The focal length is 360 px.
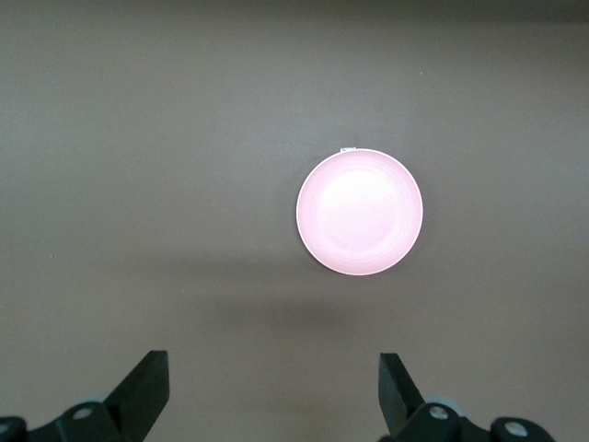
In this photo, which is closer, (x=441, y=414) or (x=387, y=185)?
(x=441, y=414)

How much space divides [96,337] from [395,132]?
1.953 feet

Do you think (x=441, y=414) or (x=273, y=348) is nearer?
(x=441, y=414)

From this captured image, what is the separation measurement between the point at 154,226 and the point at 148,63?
25.6cm

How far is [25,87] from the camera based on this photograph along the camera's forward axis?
55.5 cm

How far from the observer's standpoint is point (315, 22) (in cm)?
55.0

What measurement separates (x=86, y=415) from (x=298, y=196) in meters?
0.464

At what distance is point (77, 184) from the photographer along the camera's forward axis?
1.866 ft

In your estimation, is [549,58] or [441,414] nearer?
[441,414]

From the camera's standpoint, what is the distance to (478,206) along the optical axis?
0.577 meters

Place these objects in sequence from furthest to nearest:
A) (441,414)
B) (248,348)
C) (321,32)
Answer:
(248,348)
(321,32)
(441,414)

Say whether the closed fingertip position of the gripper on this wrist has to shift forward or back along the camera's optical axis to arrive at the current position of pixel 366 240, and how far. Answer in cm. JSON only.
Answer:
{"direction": "forward", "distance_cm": 41.3}

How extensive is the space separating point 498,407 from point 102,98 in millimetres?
828

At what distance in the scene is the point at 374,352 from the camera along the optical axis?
1.953ft

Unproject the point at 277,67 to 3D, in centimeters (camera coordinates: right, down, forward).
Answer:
(-3.1, -24.6, 55.5)

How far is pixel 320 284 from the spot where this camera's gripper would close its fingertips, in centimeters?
42.6

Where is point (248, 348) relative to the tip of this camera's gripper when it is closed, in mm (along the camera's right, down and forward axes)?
(-72, 144, 429)

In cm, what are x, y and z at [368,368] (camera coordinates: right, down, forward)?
(12.0, 24.2, 59.8)

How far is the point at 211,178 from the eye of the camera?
57.0 cm

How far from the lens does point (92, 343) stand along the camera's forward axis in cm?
59.1

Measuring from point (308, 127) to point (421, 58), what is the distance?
0.206 metres

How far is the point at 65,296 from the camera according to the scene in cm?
58.4

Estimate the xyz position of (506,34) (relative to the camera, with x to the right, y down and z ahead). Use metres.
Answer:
(0.328, -0.298, 0.554)

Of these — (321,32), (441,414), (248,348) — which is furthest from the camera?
(248,348)

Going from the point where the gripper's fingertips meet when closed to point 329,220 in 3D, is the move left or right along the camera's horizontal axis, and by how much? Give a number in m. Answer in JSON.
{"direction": "right", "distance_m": 0.061}

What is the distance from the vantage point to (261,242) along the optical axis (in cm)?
57.9

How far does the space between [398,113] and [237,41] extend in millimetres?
276
